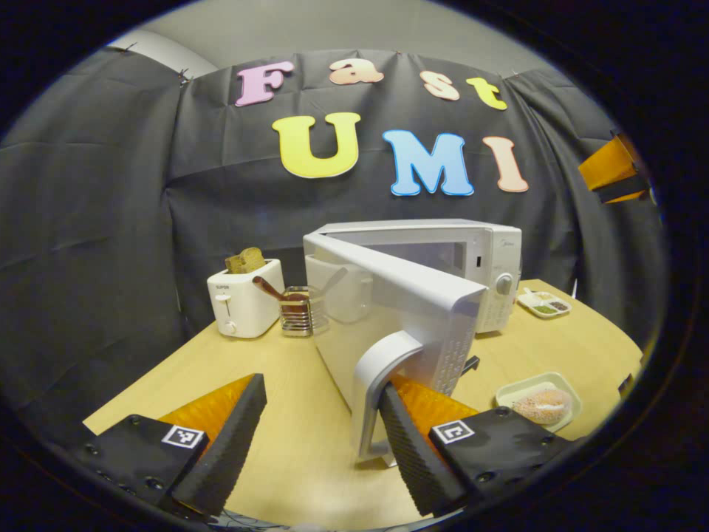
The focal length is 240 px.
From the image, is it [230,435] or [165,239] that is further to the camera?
[165,239]

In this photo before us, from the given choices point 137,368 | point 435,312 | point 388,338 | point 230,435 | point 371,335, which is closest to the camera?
point 230,435

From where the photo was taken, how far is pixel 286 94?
0.77 metres

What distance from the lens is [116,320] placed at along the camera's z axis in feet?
1.55

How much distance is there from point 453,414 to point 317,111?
43.20 inches

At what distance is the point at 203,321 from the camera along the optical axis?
862 millimetres

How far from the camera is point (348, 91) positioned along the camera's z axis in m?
0.79

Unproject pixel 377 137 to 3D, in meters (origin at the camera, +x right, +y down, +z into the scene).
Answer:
(0.115, -0.584, 0.828)

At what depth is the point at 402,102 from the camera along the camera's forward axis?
2.630 ft

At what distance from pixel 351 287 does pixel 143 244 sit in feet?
2.81

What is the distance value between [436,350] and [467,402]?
0.28 meters

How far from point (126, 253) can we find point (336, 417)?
858mm

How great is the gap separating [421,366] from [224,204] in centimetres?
90.7

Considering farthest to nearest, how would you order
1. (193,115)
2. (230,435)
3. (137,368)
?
(193,115) → (137,368) → (230,435)

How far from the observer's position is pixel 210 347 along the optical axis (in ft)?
1.49

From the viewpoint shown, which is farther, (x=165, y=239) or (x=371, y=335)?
(x=165, y=239)

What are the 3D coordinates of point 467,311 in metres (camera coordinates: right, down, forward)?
(0.061, 0.027, 0.115)

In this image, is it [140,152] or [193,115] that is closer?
[140,152]

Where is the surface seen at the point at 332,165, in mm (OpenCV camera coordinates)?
(-69, -436, 825)

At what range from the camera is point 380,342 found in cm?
14.1

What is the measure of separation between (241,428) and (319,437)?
24.2 cm

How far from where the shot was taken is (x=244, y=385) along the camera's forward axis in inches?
4.23

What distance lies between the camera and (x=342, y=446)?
22.0 centimetres
